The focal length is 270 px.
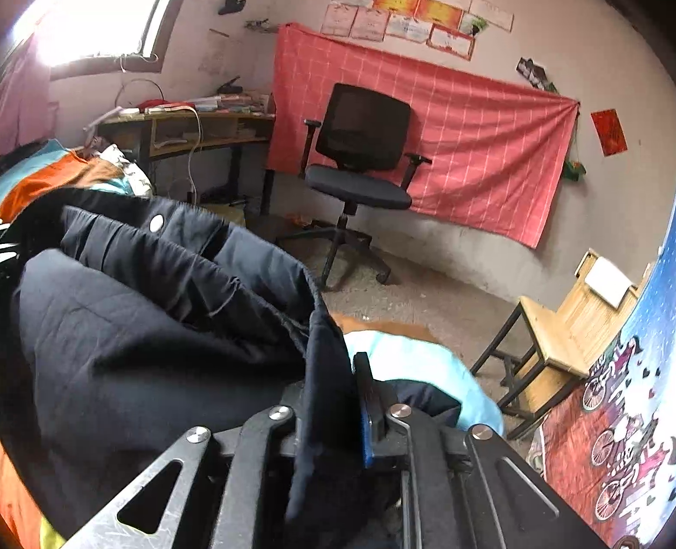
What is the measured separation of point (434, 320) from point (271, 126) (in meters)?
1.39

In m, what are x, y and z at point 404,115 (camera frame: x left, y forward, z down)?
(-0.358, 1.235, -0.872)

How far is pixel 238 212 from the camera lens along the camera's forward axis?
0.97 metres

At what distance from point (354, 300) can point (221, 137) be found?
38.55 inches

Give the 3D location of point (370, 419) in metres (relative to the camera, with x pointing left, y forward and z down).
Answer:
(-0.010, 0.074, 0.045)

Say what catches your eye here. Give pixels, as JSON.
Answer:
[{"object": "dark jacket", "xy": [136, 320]}]

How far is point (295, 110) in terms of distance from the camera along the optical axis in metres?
1.35

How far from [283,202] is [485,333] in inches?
58.76

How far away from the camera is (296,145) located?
1.44 meters

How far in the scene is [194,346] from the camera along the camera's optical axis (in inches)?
4.95

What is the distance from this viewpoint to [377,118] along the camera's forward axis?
121.8 cm

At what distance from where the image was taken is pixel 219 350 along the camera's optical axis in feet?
0.43

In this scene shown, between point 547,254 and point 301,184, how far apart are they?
1.73 m

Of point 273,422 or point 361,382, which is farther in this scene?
point 361,382

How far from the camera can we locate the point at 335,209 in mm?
1655

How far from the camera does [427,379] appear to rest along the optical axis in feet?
1.03

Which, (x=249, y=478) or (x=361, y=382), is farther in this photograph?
(x=361, y=382)

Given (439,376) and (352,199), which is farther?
(352,199)
